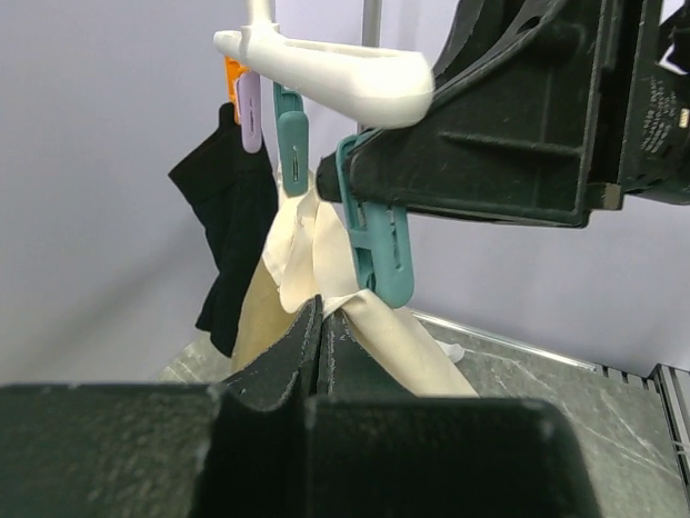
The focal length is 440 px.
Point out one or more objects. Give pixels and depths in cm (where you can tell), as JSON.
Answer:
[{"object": "black garment", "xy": [229, 206]}, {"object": "teal clip", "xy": [380, 239], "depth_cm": 14.2}]

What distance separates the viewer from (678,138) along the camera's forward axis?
17.4 cm

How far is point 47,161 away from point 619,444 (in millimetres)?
770

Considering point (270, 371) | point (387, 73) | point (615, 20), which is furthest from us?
point (615, 20)

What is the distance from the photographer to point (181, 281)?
25.55 inches

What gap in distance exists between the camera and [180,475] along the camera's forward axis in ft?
0.099

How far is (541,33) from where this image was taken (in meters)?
0.137

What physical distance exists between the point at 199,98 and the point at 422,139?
531 mm

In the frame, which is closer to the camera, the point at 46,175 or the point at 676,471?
the point at 46,175

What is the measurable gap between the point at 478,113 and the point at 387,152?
34mm

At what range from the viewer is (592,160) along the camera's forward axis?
0.517 feet

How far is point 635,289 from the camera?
67.1 cm

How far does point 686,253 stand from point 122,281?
773 millimetres

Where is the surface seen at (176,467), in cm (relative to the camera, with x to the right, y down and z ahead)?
(-1.2, 1.5, 3.0)

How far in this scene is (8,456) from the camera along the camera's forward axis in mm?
30

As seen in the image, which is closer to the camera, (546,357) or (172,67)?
(172,67)

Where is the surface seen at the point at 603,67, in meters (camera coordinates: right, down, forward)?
(0.085, -0.063, 0.141)

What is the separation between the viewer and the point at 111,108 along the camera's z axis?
18.33 inches
